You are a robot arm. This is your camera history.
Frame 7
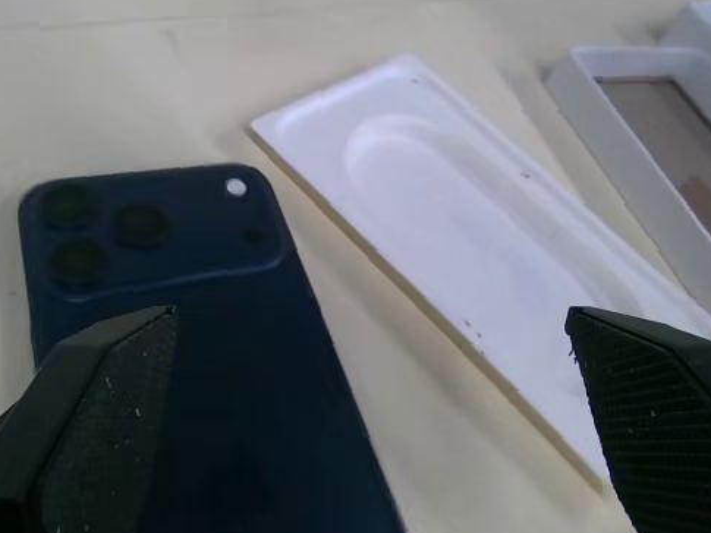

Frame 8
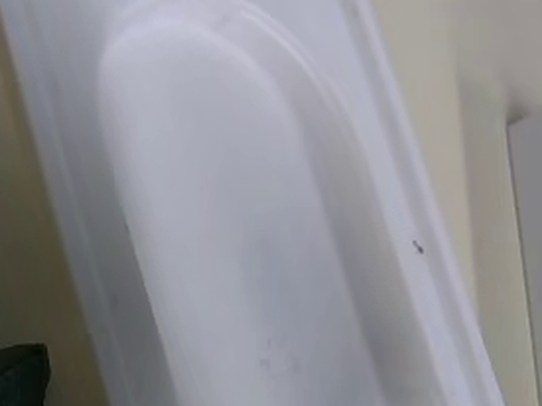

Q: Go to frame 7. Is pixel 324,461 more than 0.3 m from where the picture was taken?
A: No.
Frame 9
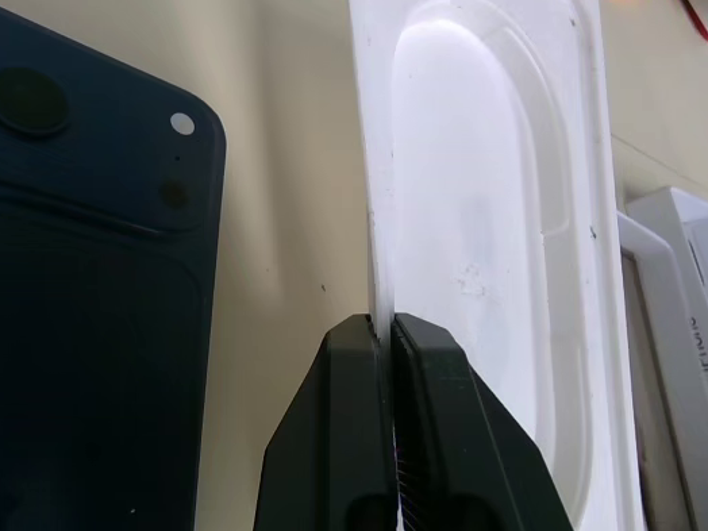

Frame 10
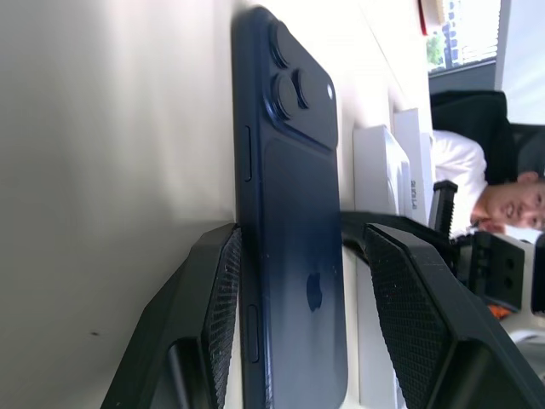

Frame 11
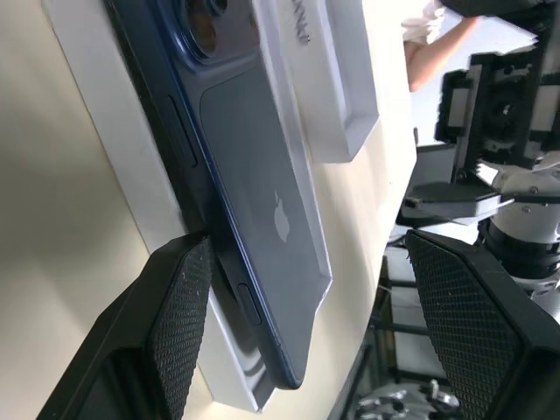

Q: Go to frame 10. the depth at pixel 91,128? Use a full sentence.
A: The range from the camera to pixel 91,128 is 0.071 m.
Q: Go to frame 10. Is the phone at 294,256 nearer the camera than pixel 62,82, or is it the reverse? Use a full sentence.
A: Comparing how far the phone at 294,256 and pixel 62,82 are from the camera, the nearer is pixel 62,82.
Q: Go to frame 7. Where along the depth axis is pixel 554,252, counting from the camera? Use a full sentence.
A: The camera is separated from pixel 554,252 by 0.219 m.
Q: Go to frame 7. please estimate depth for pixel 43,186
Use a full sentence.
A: Measured from the camera, pixel 43,186 is 0.169 m away.
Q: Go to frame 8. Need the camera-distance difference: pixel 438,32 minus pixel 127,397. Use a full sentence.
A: With pixel 127,397 set to zero depth, pixel 438,32 sits at 0.123 m.
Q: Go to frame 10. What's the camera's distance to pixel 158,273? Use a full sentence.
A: The distance from the camera to pixel 158,273 is 0.082 m.
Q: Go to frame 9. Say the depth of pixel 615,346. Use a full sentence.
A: The estimated depth of pixel 615,346 from the camera is 0.151 m.
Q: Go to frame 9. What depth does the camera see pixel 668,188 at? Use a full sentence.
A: Pixel 668,188 is at a depth of 0.322 m.
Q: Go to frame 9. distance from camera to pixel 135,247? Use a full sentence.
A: As far as I can tell, pixel 135,247 is 0.127 m from the camera.
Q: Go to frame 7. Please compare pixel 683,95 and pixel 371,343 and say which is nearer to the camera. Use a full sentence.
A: Depth-wise, of pixel 683,95 and pixel 371,343, the nearer is pixel 371,343.
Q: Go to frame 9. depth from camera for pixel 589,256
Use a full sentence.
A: Measured from the camera, pixel 589,256 is 0.153 m away.
